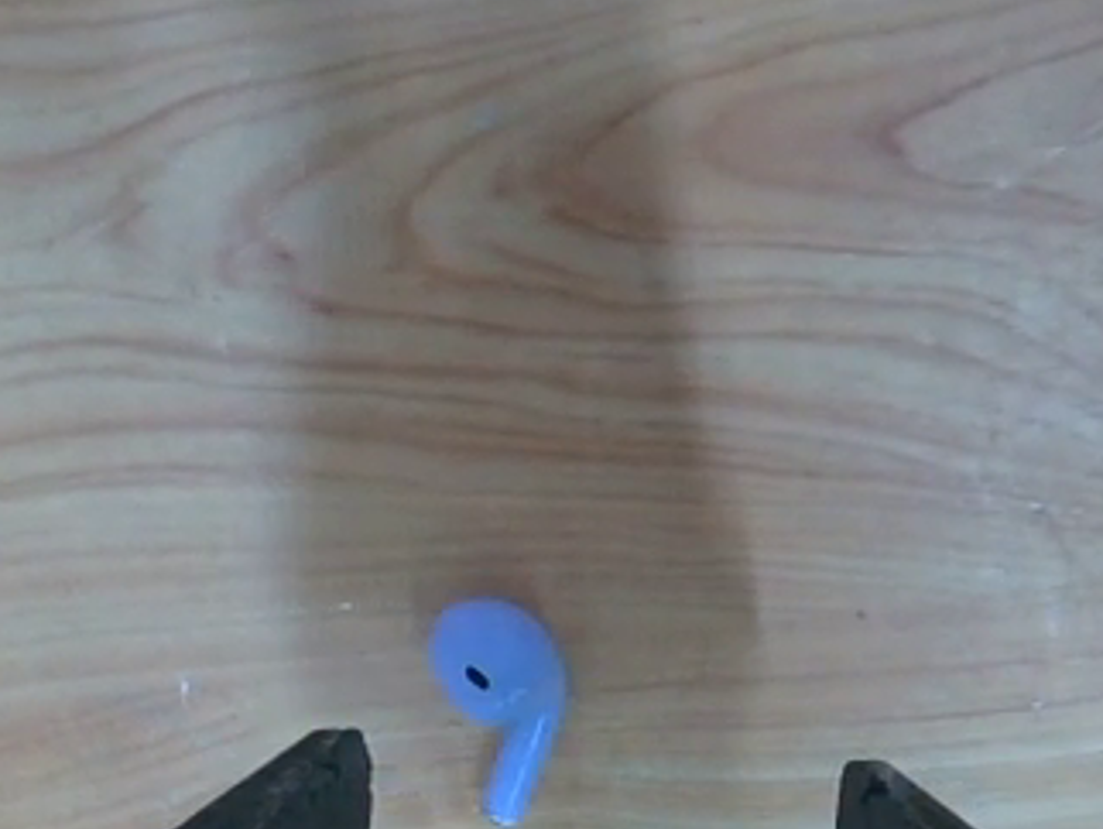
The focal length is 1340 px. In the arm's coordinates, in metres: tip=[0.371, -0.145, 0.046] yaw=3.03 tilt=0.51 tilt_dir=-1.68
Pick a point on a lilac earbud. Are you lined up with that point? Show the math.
Lilac earbud: at (498, 666)
Spot straight below the gripper: (598, 668)
Error right in the image ~ -0.012 m
Error up in the image ~ 0.004 m
Image right, in the arm's axes = (cos(yaw), sin(yaw)) = (cos(3.03), sin(3.03)) = (-0.994, 0.111)
Image up, in the arm's axes = (-sin(yaw), cos(yaw)) = (-0.111, -0.994)
Move = error right * image right + error up * image up = -0.012 * (-0.994, 0.111) + 0.004 * (-0.111, -0.994) = (0.011, -0.005) m
Target = tip + move = (0.371, -0.145) + (0.011, -0.005) = (0.382, -0.150) m
Distance to move = sqrt(0.011**2 + (-0.005)**2) = 0.012 m
Lined up (within 0.02 m)? 0.012 < 0.02, so yes
